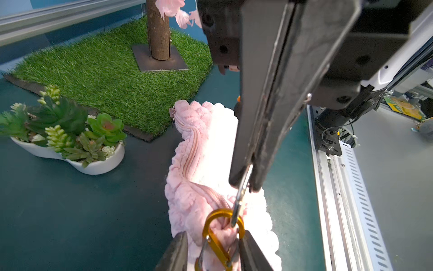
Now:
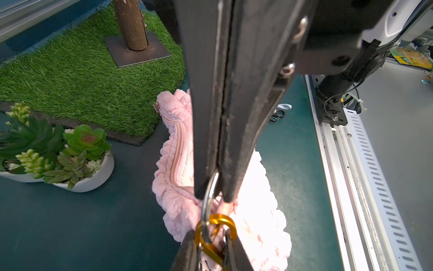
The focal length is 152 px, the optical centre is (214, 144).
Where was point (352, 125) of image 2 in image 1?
[346, 157]
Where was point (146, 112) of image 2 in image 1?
[160, 114]
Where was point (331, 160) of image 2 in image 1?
[324, 185]
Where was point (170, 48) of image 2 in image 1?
[189, 63]
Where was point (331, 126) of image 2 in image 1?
[327, 154]
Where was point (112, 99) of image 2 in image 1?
[131, 97]
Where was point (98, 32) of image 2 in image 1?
[126, 39]
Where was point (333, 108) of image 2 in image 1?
[329, 138]
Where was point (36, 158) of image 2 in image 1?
[61, 134]
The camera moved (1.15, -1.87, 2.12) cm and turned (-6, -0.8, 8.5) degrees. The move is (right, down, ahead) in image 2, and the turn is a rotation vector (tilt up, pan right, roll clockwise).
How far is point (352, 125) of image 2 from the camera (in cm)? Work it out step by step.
In image 1: (346, 157)
Lens distortion: small
With the camera's turn undone = (346, 157) rotated by (6, 0.8, -8.5) degrees = (350, 121)
Shift in y = 121 − 125 = -4 px, too small to triangulate
Depth ≈ 37.0 cm
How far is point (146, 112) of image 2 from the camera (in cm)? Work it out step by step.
In image 1: (160, 114)
Lens distortion: small
With the camera's turn undone = (160, 114) rotated by (6, 0.8, -8.5) degrees = (156, 106)
Shift in x = 156 − 146 = 10 px
Pixels from centre = 156 − 214 = -58 px
Depth = (focal length × move right − pixels from centre × move ahead) / shift = (152 × 1.15 − (-58) × 2.12) / 10 = (174.8 − (-122.96)) / 10 = 297.76 / 10 = 29.8 cm
